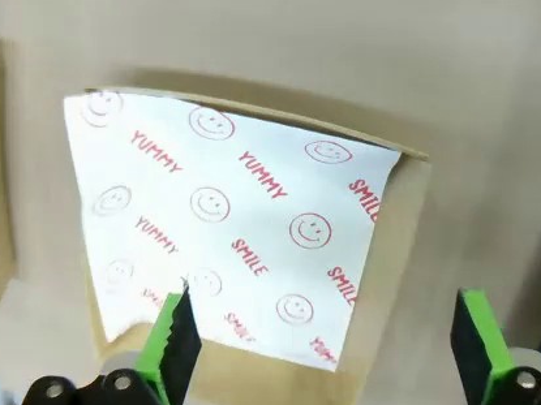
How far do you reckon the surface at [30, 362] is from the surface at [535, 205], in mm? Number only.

324

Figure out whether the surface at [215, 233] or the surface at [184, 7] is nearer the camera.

surface at [184, 7]

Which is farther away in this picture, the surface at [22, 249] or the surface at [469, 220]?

surface at [22, 249]

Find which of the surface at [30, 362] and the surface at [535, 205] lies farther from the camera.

surface at [30, 362]

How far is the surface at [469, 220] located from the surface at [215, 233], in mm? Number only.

109

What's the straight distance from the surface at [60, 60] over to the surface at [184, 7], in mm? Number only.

68

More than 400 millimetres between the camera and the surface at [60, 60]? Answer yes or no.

No.

